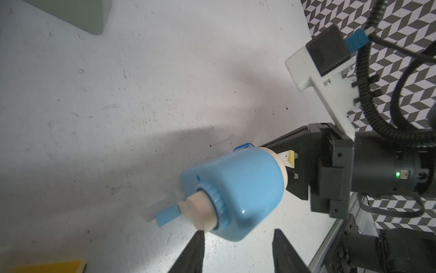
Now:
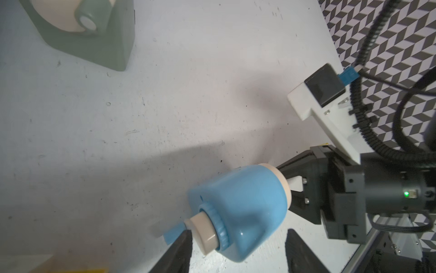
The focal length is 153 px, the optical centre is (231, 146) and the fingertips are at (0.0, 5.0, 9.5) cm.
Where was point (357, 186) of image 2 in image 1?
[345, 160]
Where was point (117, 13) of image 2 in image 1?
out of view
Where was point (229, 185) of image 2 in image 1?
[230, 165]
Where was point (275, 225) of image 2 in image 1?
[273, 205]
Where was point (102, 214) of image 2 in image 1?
[76, 198]
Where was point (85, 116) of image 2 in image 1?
[48, 82]
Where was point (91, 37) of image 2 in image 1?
out of view
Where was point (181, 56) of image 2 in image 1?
[167, 29]
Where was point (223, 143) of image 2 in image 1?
[213, 128]
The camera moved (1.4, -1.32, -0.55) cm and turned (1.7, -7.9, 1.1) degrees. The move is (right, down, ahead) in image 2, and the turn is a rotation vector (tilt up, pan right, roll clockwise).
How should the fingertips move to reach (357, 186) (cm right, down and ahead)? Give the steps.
Match in image 1: (345, 160)
Lens distortion: small
With the camera's turn undone = (345, 160) rotated by (-1.7, 7.9, -1.1) degrees = (383, 164)
Disparity in x = 383 - 357 = 26 px
Pixels from centre = 383 - 231 = 152 px
Depth = (focal length * move right - pixels from centre * move ahead) / disparity = (153 * 1.4 - 152 * (-0.55)) / 26 = (214.2 - (-83.6)) / 26 = 297.8 / 26 = 11.5 cm
Right of the camera ≈ 9.4 cm
Down from the camera ≈ 2.7 cm
From the fingertips = (right, down, depth) - fingertips = (9.4, 2.7, 11.5) - (0.0, 5.0, 9.5) = (9.4, -2.3, 2.0) cm
Between the fingers? no
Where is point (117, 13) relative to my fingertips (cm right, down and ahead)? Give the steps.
Match in image 1: out of view, so can't triangulate
Depth by eye ≈ 10.8 cm
Right of the camera ≈ -8.0 cm
Down from the camera ≈ -8.8 cm
From the fingertips = (right, down, depth) - fingertips = (-8.0, -8.8, 10.8) - (0.0, 5.0, 9.5) = (-8.0, -13.8, 1.3) cm
Between the fingers? no
